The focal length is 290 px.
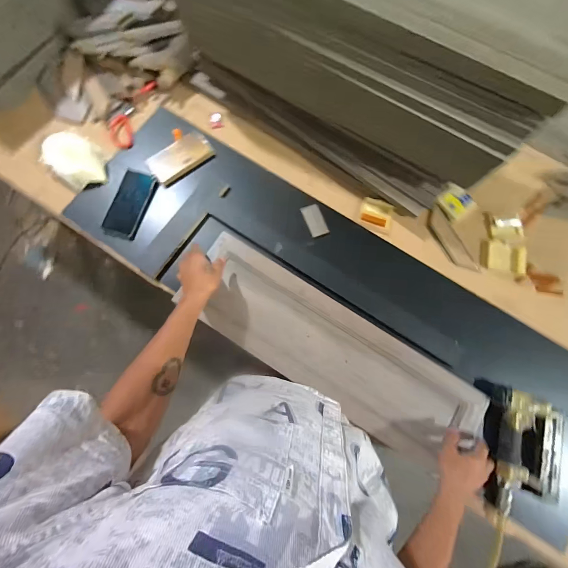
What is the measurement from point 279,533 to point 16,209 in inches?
75.57

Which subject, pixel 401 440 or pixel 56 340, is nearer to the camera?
pixel 401 440

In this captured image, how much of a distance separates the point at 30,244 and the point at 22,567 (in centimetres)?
176.2

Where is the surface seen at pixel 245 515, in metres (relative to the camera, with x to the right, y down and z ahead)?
(-0.026, 0.155, 0.191)

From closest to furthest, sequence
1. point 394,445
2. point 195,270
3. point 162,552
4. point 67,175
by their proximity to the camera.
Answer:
point 162,552 → point 195,270 → point 394,445 → point 67,175

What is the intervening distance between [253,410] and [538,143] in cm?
106.1

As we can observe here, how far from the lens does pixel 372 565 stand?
0.693 ft

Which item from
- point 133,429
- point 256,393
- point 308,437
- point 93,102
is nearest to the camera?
point 308,437

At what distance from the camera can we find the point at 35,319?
1.378 metres

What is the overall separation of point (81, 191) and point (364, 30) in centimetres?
68.4

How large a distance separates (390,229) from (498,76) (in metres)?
0.320

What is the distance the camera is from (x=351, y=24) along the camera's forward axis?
0.505m

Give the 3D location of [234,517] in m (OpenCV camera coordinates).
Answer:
(-0.033, 0.154, 0.188)

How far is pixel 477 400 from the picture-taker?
59.6 cm

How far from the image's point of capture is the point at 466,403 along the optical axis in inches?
23.27

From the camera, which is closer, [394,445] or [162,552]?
[162,552]

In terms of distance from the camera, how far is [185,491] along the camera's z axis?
0.647ft

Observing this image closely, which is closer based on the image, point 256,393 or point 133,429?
point 133,429

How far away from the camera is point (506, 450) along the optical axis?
57.8cm

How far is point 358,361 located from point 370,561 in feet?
1.337

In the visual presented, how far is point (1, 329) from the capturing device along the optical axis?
1364mm

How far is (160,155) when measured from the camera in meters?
0.692

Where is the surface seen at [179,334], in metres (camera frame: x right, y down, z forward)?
(-0.169, 0.081, 0.460)
